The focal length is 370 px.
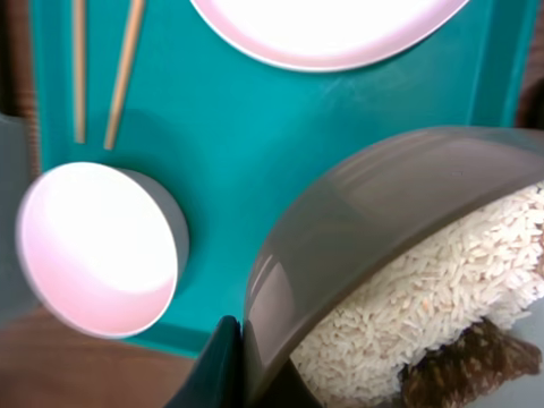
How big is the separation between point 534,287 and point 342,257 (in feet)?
0.244

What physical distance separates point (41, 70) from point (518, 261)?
0.301 meters

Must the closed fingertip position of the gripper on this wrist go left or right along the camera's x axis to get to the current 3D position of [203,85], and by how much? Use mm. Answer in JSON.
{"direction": "left", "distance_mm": 39}

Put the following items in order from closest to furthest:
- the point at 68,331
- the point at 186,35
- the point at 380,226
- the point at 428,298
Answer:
the point at 380,226
the point at 428,298
the point at 186,35
the point at 68,331

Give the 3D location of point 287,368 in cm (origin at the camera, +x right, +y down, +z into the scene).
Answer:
(0.3, 3.0, 6.7)

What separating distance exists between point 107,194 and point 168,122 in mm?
67

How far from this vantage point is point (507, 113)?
206 mm

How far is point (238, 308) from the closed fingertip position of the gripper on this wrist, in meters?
0.190

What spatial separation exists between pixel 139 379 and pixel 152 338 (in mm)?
57

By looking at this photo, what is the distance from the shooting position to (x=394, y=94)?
226 millimetres

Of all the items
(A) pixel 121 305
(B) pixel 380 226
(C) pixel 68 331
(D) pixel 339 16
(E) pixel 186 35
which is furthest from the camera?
(C) pixel 68 331

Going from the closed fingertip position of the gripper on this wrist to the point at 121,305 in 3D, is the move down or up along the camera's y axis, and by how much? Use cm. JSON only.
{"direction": "down", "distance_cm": 4.0}

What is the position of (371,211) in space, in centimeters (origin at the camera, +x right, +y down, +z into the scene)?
(1.9, 0.1, 7.4)

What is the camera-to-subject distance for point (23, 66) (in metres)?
0.268

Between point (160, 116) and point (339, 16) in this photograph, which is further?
point (160, 116)

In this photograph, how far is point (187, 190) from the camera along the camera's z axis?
0.265 metres

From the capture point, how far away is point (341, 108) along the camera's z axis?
23.4 centimetres

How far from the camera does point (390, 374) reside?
10.2cm

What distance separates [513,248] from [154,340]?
261 millimetres

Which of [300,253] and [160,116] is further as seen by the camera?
[160,116]

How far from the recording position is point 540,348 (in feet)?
0.390

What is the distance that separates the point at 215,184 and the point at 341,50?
11.8cm

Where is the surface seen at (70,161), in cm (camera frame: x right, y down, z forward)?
(-15.9, -3.4, 27.8)

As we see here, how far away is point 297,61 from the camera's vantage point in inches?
8.63

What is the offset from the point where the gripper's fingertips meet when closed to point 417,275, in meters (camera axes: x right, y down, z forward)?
(0.045, -0.016, 0.003)

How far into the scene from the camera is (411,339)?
100 millimetres
